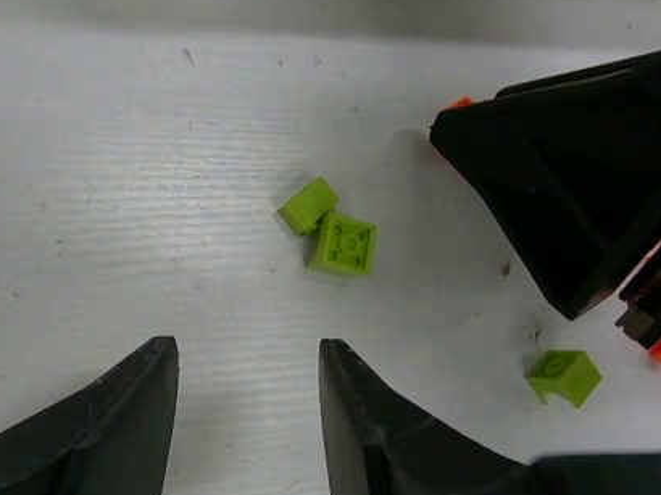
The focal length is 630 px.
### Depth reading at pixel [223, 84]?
19.5cm

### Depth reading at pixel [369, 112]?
21.7cm

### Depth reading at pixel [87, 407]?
9.4cm

